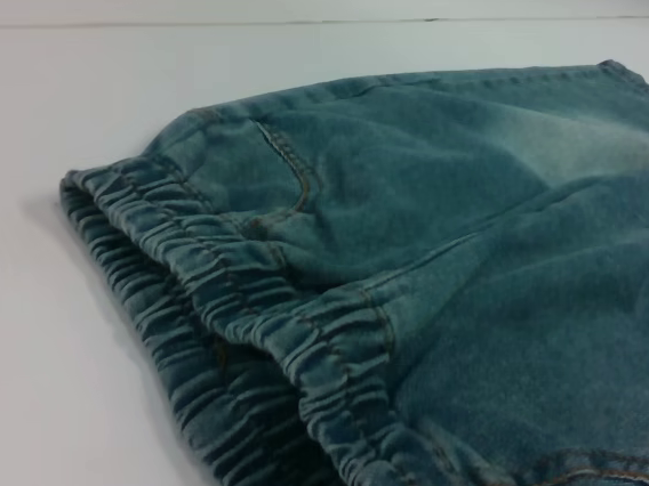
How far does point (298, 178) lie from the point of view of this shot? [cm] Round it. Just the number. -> 32
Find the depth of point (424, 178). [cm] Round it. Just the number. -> 34
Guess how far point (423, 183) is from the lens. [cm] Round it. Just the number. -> 34
